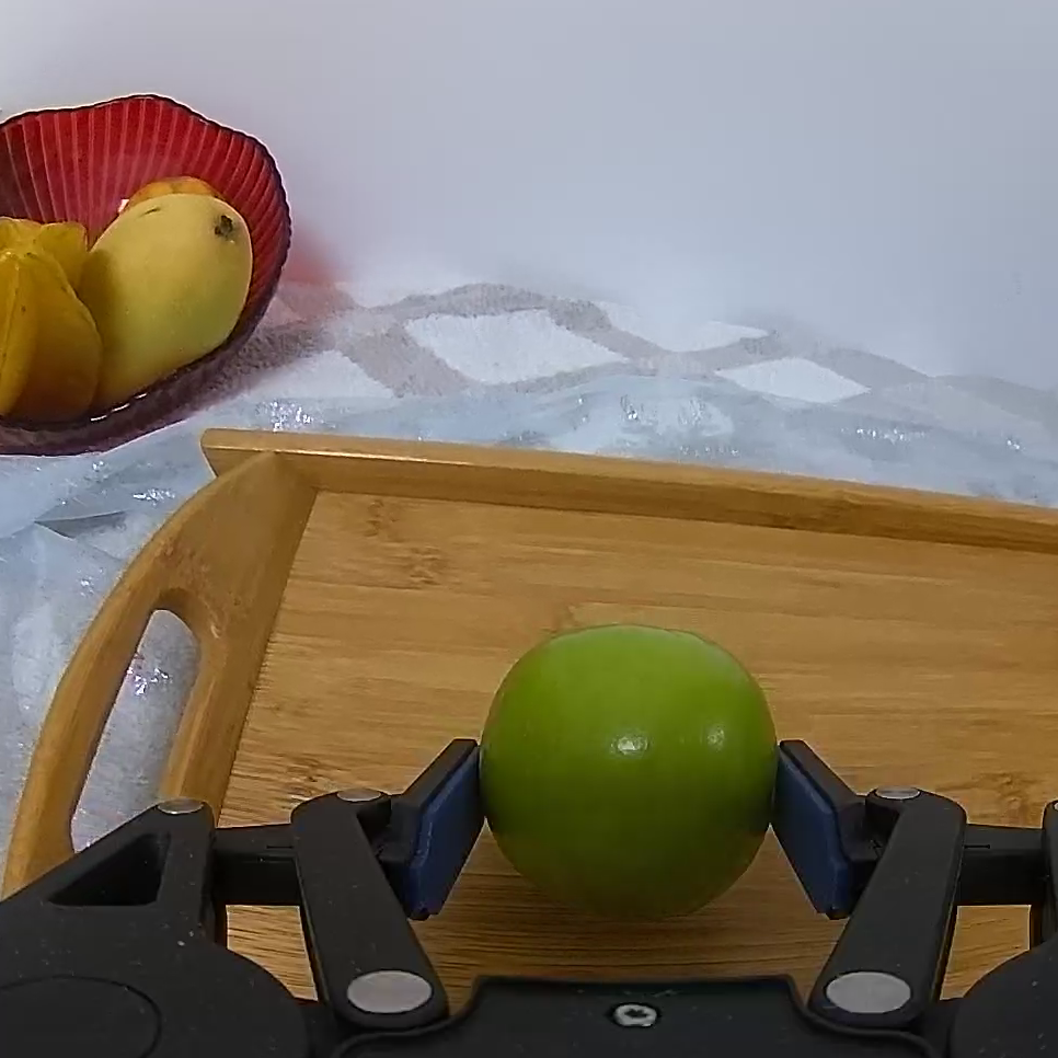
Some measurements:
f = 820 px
If the left and right halves of the photo were swapped, would the mango end up in the right half?
=> yes
Using screen coordinates where y increases downward, is the dy needed to move a cursor from the green apple to the mango positive or negative?
=> negative
If this photo were rotated 180 degrees, would the green apple end up to the left or right of the mango?
=> left
If a sheet were pulled sideways across the picture so it covered the green apple before the starfruit, which side would it come from, left or right?
=> right
Between the starfruit and the image centre, which has the larger pixel x-coordinate, the object or the centre?
=> the centre
Which of the mango or the green apple would a wiper moving upward from the image's bottom border reach sooner?
=> the green apple
